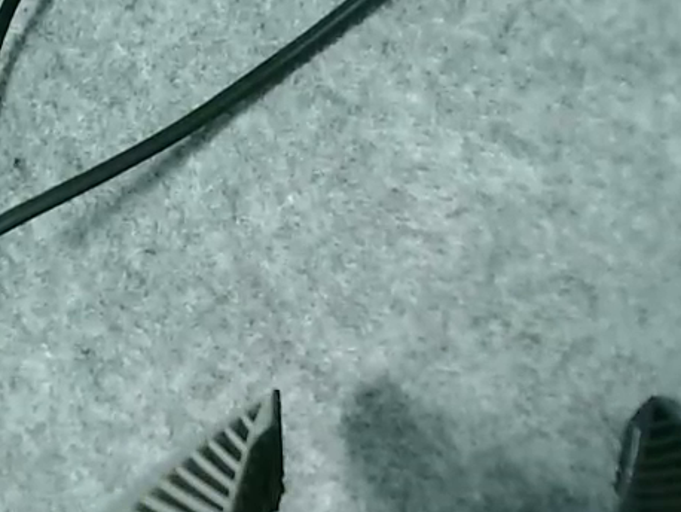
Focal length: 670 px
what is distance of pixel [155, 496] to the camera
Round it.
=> 10 cm
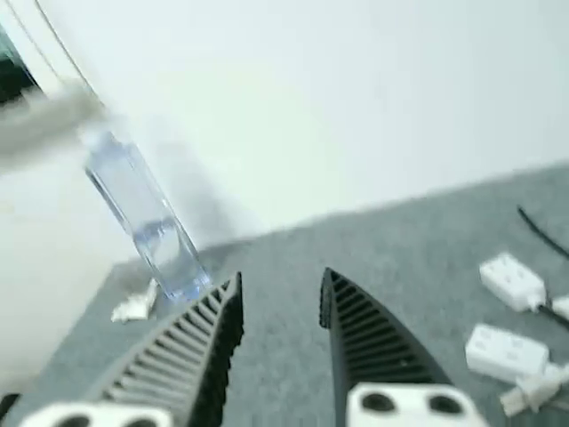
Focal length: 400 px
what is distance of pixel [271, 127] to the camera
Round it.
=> 50 cm
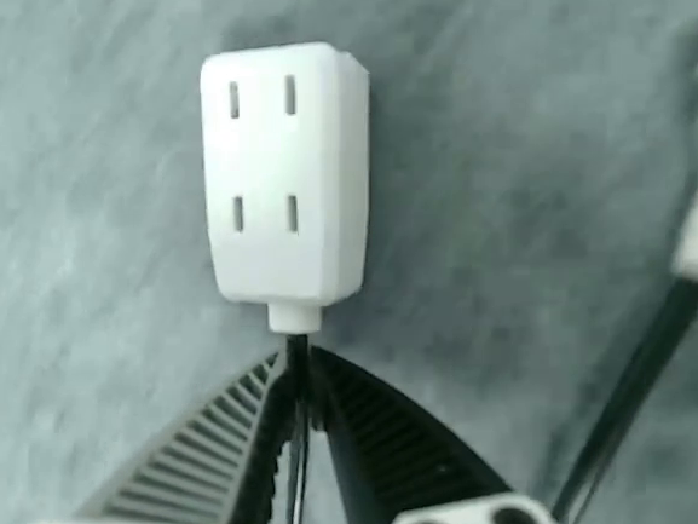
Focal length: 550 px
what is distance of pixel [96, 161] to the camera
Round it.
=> 15 cm
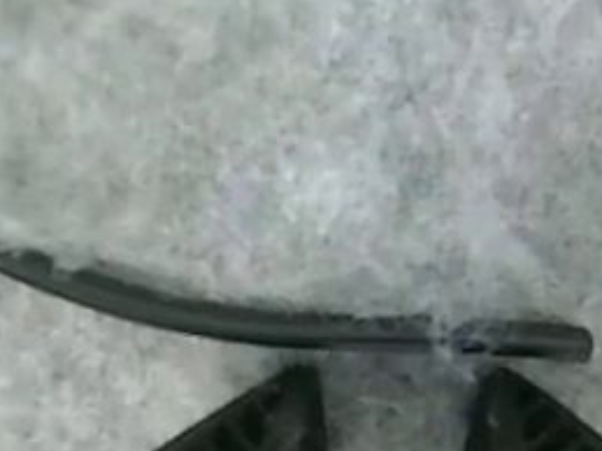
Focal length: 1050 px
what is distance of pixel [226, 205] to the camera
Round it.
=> 12 cm
